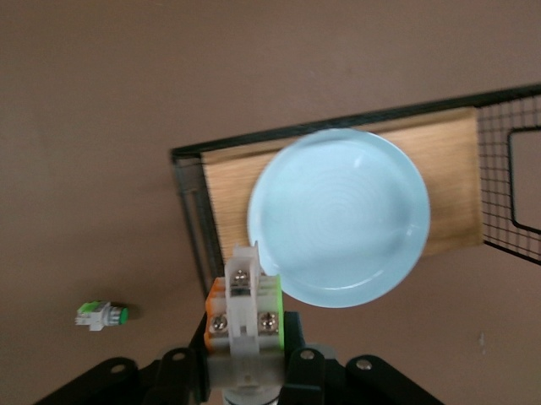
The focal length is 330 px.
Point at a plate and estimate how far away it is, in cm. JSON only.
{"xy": [339, 210], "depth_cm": 34.7}
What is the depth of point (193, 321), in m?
0.530
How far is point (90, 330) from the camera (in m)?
0.523
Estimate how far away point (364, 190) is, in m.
0.345
